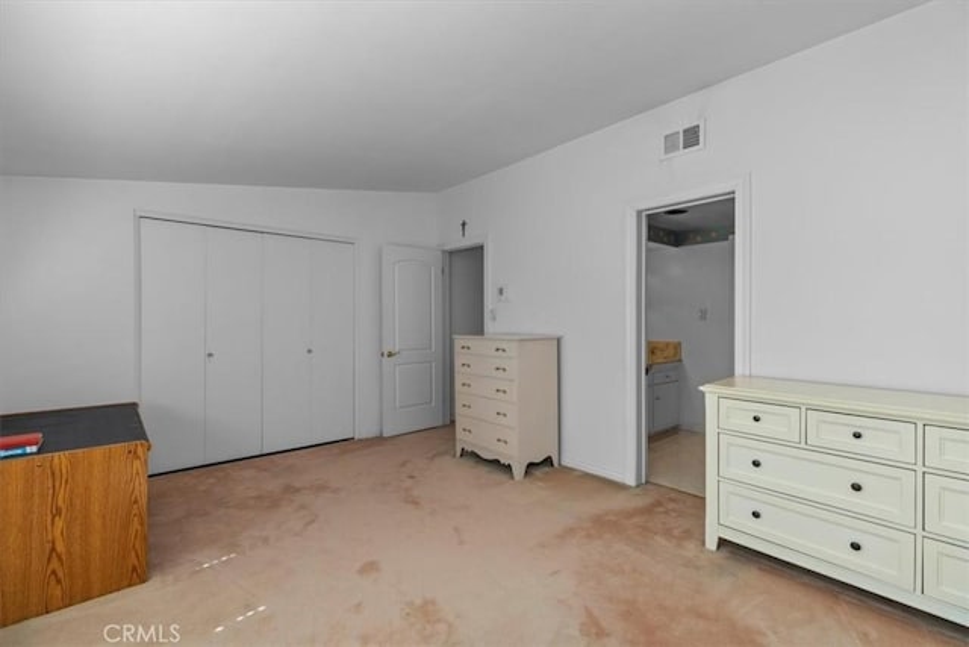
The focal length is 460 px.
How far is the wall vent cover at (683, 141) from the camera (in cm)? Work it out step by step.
Opposite edges: (662, 145), (704, 133)
True size ≈ 27.0 cm
Apparent size = √((704 − 662)² + (145 − 133)²) = 44 px
Depth = focal length × true size ÷ apparent size = 460 × 27.0 ÷ 44 = 282.3 cm
